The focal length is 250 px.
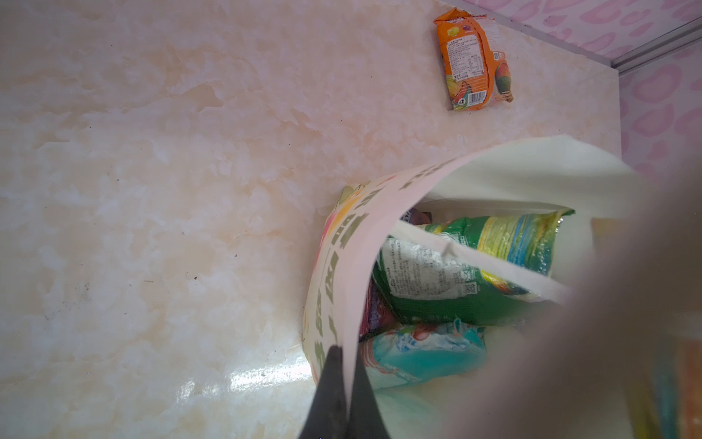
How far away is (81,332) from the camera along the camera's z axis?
0.243 m

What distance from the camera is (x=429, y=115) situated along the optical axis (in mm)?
391

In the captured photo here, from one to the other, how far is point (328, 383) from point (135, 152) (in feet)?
1.027

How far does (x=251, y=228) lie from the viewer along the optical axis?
11.74 inches

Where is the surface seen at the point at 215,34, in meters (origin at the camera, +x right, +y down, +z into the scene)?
(-0.155, -0.208, 0.297)

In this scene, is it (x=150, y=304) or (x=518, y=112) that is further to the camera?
(x=518, y=112)

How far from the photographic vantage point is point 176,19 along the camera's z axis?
284 mm

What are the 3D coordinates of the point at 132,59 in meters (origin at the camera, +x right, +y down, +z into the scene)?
(-0.231, -0.164, 0.268)

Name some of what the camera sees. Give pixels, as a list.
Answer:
- purple packet (374, 315)

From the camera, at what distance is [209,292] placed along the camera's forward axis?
0.281 meters

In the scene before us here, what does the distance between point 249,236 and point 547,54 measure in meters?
0.648

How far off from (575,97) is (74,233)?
84.3 cm

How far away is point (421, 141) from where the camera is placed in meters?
0.383

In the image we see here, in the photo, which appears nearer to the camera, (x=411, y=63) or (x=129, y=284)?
(x=129, y=284)

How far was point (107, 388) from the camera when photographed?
248 millimetres

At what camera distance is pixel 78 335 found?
0.242 metres

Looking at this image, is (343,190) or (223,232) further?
(343,190)

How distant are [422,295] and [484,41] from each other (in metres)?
0.396
